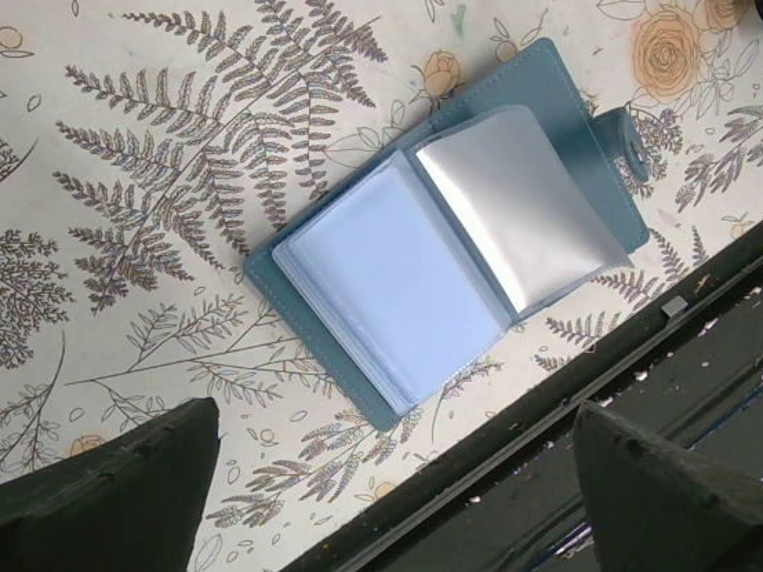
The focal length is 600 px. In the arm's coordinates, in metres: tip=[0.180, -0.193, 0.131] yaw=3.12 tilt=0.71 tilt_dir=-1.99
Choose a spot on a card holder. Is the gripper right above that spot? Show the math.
Card holder: at (593, 144)
Spot straight below the gripper: (312, 323)
Gap right in the image ≈ 0.120 m
Gap up in the image ≈ 0.076 m
Image right, in the arm's axes = (cos(yaw), sin(yaw)) = (cos(3.12), sin(3.12)) = (-1.000, 0.022)
Image up, in the arm's axes = (-sin(yaw), cos(yaw)) = (-0.022, -1.000)
Move = gap right · image right + gap up · image up = 0.120 · (-1.000, 0.022) + 0.076 · (-0.022, -1.000) = (-0.122, -0.073) m
New position = tip + move = (0.180, -0.193) + (-0.122, -0.073) = (0.058, -0.266) m
Length of the move = √((-0.122)² + (-0.073)²) = 0.142 m
Lined up (within 0.02 m)? 0.142 ≥ 0.02, so no
